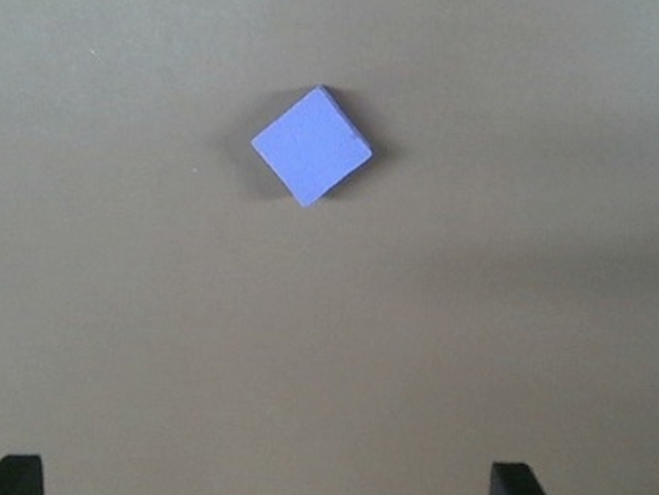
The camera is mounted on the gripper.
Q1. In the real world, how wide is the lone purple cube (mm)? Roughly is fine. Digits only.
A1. 62

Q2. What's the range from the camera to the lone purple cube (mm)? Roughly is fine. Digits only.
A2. 510

